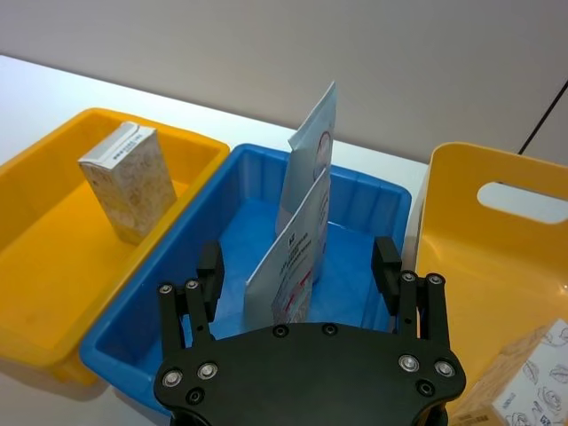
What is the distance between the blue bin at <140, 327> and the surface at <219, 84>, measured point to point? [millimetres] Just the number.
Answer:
368
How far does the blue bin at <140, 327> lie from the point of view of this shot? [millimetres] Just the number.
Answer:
254
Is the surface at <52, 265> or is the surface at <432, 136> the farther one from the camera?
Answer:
surface at <432, 136>
